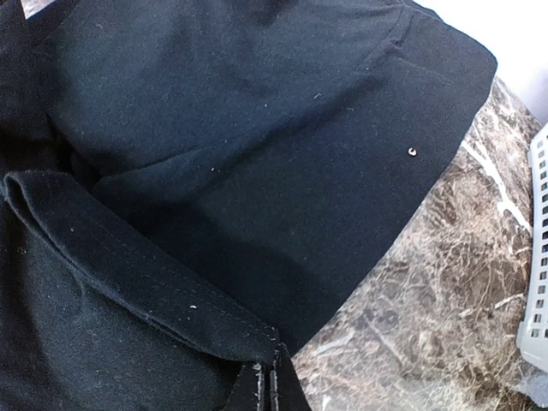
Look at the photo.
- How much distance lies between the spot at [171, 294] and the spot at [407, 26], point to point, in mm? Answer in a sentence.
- The estimated distance from the spot at [407, 26] to the spot at [171, 294] is 247 mm.
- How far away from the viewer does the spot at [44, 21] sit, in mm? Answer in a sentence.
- The distance between the lens and the spot at [44, 21] is 127 mm.
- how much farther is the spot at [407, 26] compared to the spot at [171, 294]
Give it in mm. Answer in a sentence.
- The distance from the camera to the spot at [407, 26] minus the distance to the spot at [171, 294] comes out to 88 mm.
